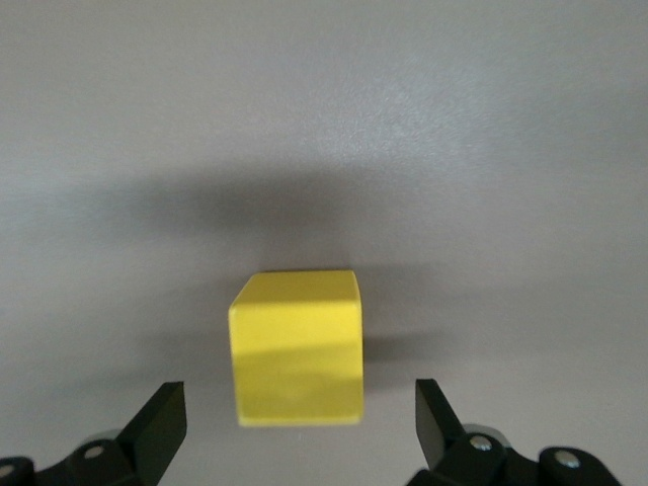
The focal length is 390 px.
Seen from the camera, point (x=469, y=341) lies at a depth of 19.2 centimetres.
Seen from the camera, the yellow block at (x=297, y=348) lies at a depth of 14.7 centimetres.
Seen from the camera, point (x=217, y=48) lies at a depth of 16.7 centimetres.
Seen from the camera, point (x=150, y=231) lies at a depth of 18.3 centimetres.
Seen from the camera, point (x=393, y=313) lies at a depth of 19.0 centimetres.
